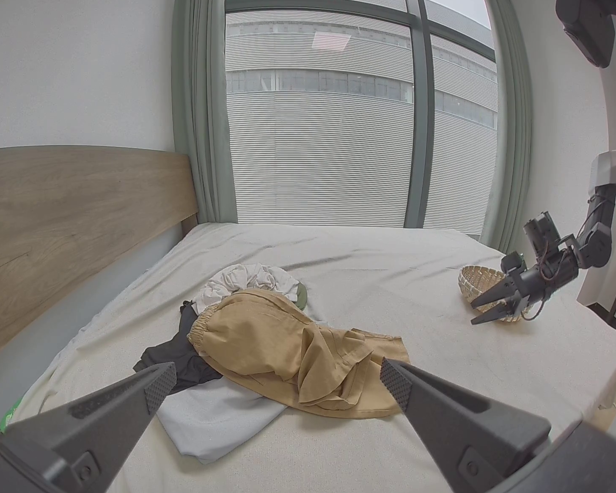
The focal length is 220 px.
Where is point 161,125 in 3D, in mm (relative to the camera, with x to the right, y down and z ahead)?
(-794, -702, 969)

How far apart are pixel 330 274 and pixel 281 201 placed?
87.4 cm

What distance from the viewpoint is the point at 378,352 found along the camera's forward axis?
0.442m

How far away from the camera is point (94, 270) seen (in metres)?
0.456

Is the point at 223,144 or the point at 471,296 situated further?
the point at 223,144

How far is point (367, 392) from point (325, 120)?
153.7 centimetres

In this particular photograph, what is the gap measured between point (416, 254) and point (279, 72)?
1418 millimetres

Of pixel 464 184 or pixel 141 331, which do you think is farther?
pixel 464 184

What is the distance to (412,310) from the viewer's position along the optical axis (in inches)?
24.24

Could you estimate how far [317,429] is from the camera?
0.938 ft

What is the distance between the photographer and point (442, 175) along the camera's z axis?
60.04 inches

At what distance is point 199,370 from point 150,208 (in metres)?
0.790

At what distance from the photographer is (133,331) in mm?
408

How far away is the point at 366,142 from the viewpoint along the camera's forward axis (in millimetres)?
1485

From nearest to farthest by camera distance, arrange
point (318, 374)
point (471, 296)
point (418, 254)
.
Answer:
point (318, 374) → point (471, 296) → point (418, 254)

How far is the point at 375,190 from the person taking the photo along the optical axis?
160.1 cm

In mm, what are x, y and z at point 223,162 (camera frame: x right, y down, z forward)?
(-515, -533, 1251)

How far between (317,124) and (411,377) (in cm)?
159.1

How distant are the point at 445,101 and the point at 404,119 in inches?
14.06

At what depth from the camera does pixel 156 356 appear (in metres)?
0.315

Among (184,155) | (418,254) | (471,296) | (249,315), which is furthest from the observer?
(184,155)

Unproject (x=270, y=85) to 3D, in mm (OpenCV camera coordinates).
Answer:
(-220, -1094, 1274)
